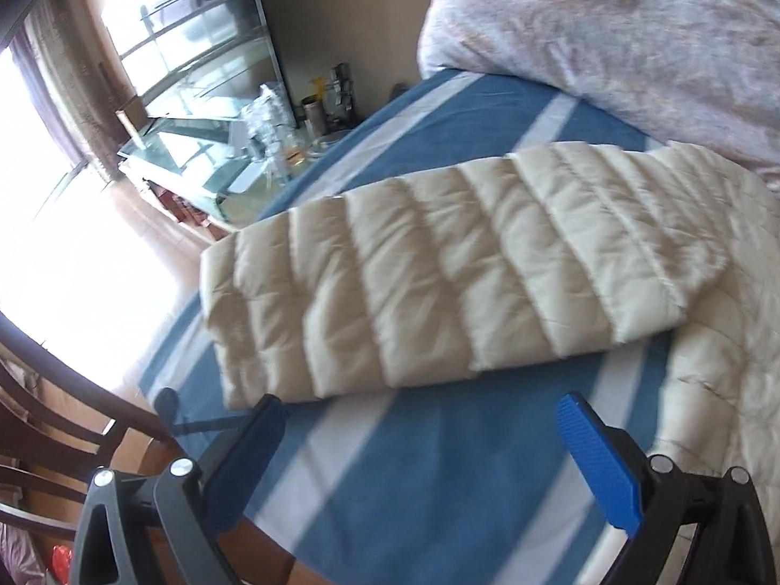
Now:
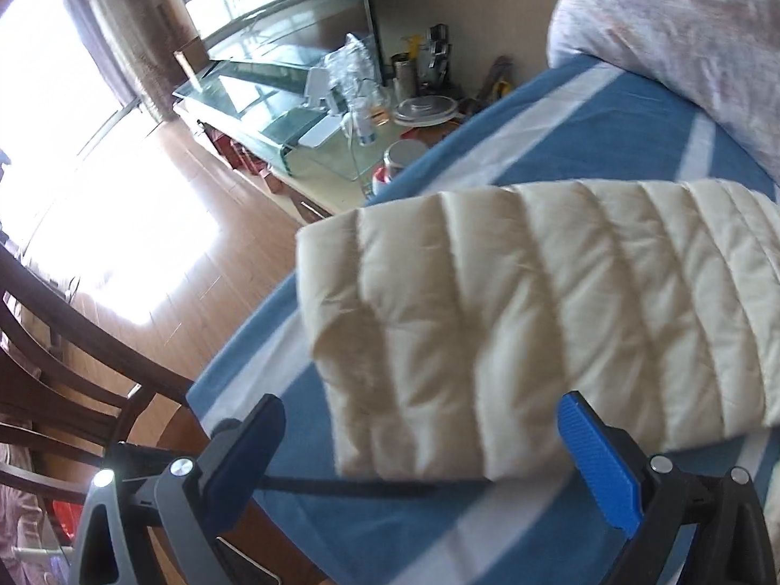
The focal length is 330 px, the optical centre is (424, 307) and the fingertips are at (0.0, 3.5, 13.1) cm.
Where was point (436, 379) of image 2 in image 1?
[278, 329]
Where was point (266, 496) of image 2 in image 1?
[187, 439]
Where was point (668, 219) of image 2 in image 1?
[479, 187]
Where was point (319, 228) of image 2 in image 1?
[214, 248]
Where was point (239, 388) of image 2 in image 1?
[170, 366]
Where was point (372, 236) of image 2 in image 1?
[243, 246]
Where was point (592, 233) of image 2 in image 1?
[395, 212]
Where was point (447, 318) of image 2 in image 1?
[285, 288]
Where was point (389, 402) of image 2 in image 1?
[251, 349]
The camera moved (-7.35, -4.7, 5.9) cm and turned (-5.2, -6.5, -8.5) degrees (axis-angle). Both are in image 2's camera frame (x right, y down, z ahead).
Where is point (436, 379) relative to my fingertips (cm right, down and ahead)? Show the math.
Same point in image 1: (278, 329)
Lens distortion: too large to triangulate
Depth by eye ≈ 14.0 cm
Right of the camera = (x - centre x) × depth / focal length = (436 - 424) × 14.0 / 330 = 0.5 cm
Down from the camera = (y - centre y) × depth / focal length = (379 - 307) × 14.0 / 330 = 3.1 cm
From the fingertips = (right, down, depth) - fingertips = (0.5, 3.1, 14.0) - (0.0, 3.5, 13.1) = (0.5, -0.4, 0.9) cm
Would closing now pinch that exact spot? maybe
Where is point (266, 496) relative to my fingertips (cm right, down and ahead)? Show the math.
Same point in image 1: (187, 439)
Lens distortion: too large to triangulate
Depth by eye ≈ 13.9 cm
Right of the camera ≈ -8.4 cm
Down from the camera ≈ 10.0 cm
From the fingertips = (right, down, depth) - fingertips = (-8.4, 10.0, 13.9) - (0.0, 3.5, 13.1) = (-8.4, 6.5, 0.8) cm
Would closing now pinch that exact spot? no
